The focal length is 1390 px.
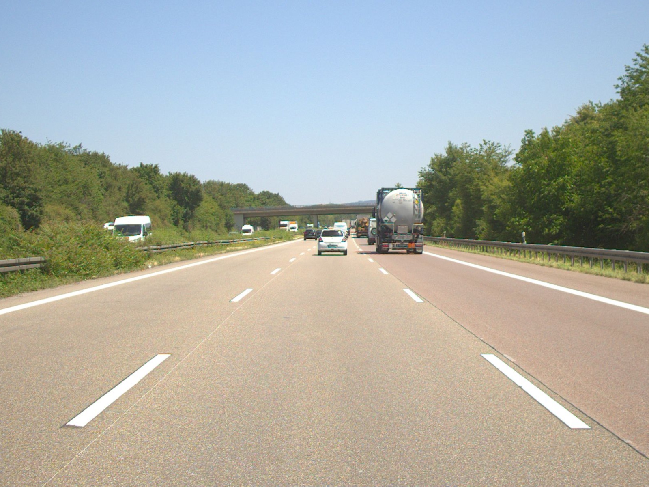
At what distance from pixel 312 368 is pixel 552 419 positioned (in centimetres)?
438

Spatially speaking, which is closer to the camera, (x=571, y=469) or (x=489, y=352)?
(x=571, y=469)

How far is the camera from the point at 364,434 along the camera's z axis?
10327mm

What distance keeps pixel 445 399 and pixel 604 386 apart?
1858mm

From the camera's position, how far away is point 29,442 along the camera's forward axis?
9.77m

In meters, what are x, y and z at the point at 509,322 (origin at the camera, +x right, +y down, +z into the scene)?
(2.97, 1.25, 22.25)

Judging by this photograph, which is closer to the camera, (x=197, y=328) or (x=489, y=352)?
(x=489, y=352)

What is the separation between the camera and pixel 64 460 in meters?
9.02

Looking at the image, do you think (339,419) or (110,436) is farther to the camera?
(339,419)

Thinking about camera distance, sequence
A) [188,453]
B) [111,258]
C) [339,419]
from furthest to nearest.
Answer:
[111,258] > [339,419] > [188,453]

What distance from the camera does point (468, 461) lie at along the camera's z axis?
9146 millimetres

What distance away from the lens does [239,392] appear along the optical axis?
1274 centimetres

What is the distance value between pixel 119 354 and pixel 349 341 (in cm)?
341

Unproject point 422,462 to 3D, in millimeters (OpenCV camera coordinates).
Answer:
(642, 1420, 9087)

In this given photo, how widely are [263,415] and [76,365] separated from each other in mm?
4508

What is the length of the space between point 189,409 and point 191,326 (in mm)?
9244

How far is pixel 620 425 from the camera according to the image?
10642 mm

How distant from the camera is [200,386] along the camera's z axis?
522 inches

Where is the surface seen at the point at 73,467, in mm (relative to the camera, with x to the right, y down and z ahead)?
(-1588, 1406, 8817)

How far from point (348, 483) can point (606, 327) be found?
1341cm

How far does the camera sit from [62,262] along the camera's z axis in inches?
1556

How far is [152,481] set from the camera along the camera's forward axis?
8.31 metres

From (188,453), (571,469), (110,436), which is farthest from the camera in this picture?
(110,436)
